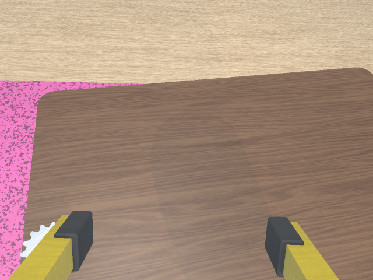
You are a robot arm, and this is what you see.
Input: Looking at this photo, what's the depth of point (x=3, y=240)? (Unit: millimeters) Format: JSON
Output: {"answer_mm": 224}
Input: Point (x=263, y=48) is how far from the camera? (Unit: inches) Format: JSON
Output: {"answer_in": 53.5}
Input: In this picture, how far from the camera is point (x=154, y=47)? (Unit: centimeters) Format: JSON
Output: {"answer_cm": 131.4}
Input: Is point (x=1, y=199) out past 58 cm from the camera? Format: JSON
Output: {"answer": false}
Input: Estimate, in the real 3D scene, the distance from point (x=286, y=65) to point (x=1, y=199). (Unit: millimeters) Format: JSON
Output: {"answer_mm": 1263}
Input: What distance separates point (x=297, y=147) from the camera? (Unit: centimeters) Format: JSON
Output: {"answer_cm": 28.9}
